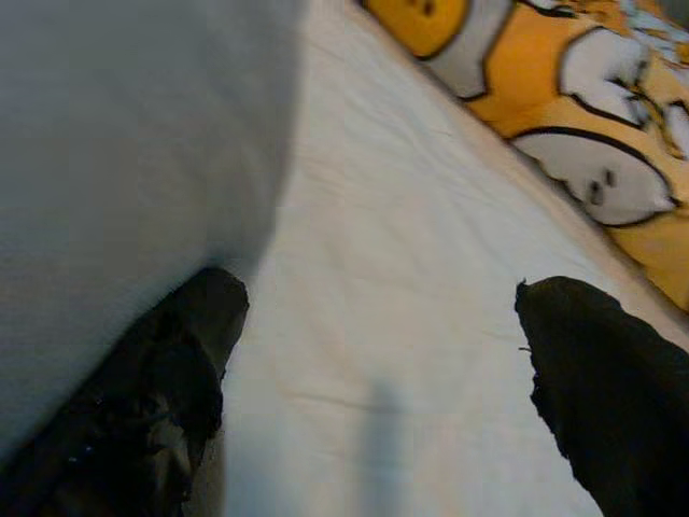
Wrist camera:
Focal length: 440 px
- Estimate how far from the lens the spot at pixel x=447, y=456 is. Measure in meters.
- 0.198 m
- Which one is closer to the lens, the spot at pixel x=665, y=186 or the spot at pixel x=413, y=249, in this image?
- the spot at pixel x=413, y=249
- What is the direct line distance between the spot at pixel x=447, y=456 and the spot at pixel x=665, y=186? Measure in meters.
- 0.253 m
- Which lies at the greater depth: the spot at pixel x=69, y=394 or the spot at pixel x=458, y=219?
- the spot at pixel x=458, y=219
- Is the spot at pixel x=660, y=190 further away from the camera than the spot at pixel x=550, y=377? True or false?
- true
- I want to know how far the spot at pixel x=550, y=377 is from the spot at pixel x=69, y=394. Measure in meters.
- 0.085 m
